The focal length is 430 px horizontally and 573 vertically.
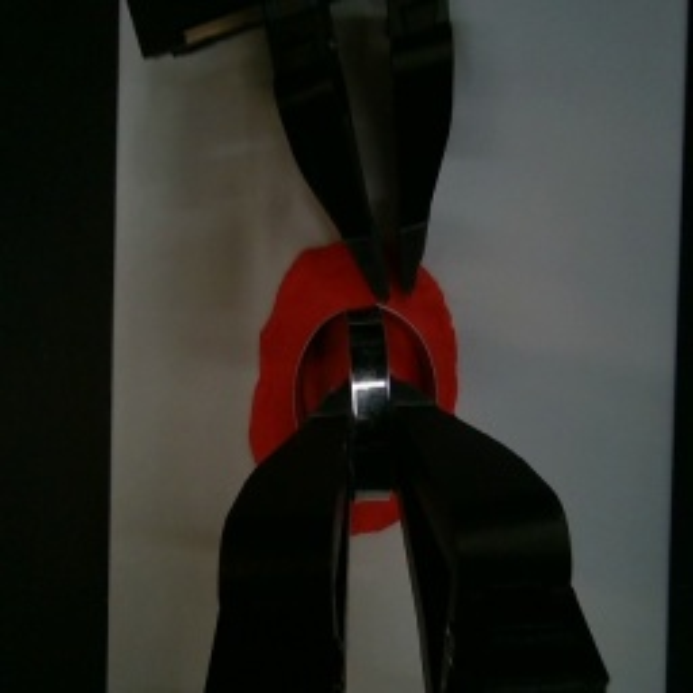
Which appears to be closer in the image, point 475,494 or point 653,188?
point 475,494

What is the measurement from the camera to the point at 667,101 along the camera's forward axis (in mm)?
204

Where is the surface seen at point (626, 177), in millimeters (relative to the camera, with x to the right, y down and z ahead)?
(134, -61, 203)

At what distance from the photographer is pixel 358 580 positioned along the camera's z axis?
0.202m

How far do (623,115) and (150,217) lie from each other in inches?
9.22

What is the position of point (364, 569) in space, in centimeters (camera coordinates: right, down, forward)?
(0.7, 8.1, 20.2)

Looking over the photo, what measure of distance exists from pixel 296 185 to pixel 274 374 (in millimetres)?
70

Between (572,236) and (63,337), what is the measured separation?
251 millimetres

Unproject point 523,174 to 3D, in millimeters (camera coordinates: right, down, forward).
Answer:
(85, -62, 205)

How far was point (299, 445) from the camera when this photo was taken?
0.320 ft

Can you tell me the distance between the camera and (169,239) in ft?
0.681

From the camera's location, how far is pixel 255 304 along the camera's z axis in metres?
0.206

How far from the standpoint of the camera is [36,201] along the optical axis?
0.689 ft

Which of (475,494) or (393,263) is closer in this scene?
(475,494)

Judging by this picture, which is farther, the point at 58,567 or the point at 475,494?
the point at 58,567

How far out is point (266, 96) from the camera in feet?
0.685

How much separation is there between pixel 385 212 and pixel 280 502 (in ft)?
0.483

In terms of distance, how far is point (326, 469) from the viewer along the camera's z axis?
0.289 feet

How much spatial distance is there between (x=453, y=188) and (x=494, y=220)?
0.023 m

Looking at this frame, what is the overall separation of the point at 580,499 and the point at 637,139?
0.133 metres

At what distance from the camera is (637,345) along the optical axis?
0.661ft
